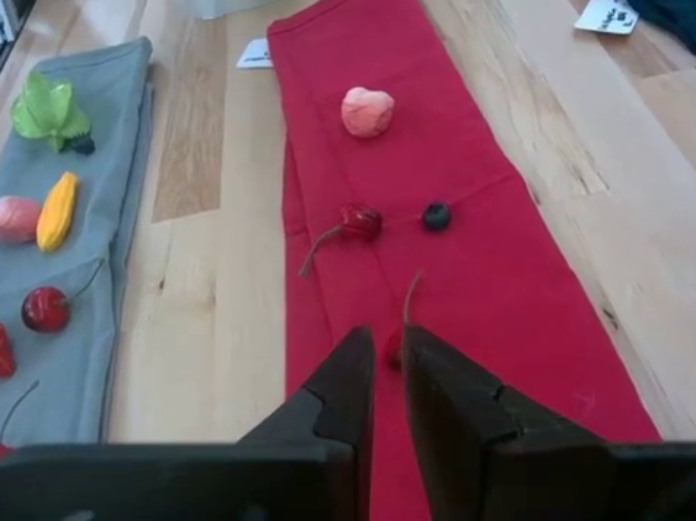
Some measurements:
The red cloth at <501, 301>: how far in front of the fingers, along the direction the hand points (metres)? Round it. approx. 0.10 m
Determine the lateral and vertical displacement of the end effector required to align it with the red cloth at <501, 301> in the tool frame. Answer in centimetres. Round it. right 6 cm, then down 4 cm
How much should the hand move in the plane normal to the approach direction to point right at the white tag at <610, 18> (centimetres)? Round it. right 17 cm, then up 10 cm
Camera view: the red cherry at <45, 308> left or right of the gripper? left
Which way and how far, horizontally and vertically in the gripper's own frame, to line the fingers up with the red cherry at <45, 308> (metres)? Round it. left 0.17 m, then down 0.06 m
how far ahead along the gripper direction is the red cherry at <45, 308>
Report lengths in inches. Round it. approx. 5 in
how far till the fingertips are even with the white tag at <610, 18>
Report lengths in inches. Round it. approx. 10 in
